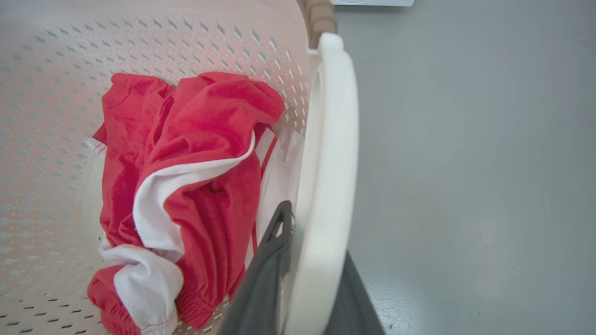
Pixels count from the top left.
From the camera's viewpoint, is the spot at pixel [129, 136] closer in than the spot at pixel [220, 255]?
Nope.
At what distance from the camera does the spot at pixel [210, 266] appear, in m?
About 0.146 m.
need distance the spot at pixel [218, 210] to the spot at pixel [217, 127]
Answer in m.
About 0.056 m.
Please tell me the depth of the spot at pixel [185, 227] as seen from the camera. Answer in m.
About 0.142 m.
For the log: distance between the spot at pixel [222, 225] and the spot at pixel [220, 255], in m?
About 0.019 m.
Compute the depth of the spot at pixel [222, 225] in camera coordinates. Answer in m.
About 0.154 m.
